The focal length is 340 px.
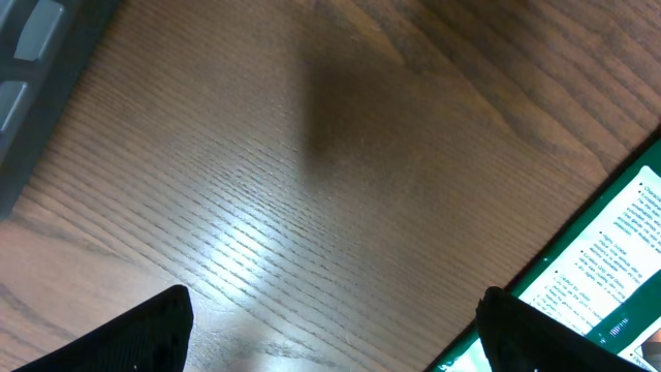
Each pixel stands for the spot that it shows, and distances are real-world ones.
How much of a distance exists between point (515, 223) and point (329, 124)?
126 mm

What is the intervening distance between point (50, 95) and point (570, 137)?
10.98 inches

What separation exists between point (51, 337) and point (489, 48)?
0.314 metres

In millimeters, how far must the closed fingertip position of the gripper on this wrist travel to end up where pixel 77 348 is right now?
58

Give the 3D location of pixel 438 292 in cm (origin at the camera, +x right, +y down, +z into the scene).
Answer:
(6.5, 6.6, 20.7)

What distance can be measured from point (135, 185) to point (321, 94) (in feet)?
0.391

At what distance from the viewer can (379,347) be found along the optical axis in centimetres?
21.2

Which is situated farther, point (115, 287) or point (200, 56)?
point (115, 287)

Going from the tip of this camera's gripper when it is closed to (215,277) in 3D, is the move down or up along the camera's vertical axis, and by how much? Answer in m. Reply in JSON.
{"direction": "down", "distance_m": 0.021}

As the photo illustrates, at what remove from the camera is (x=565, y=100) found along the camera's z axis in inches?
7.45

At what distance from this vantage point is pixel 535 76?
0.612 ft

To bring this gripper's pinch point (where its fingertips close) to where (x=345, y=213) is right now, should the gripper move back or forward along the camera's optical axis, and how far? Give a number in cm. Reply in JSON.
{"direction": "forward", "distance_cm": 10.2}

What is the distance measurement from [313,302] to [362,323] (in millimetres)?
34

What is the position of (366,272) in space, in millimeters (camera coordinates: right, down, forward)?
(20, 52, 204)

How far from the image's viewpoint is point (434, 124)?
19.0 centimetres

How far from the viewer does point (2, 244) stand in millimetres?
197

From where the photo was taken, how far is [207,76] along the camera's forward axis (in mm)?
183

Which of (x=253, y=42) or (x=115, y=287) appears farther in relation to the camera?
(x=115, y=287)

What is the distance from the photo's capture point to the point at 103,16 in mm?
171

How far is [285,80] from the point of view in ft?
0.605

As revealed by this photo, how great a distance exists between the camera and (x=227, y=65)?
0.599 feet

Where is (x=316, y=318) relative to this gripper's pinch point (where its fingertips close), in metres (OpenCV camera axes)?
(-0.009, 0.048, 0.113)

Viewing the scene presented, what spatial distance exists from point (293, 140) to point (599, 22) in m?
0.181

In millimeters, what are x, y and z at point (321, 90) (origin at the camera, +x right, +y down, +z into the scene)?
(-6, -53, 186)
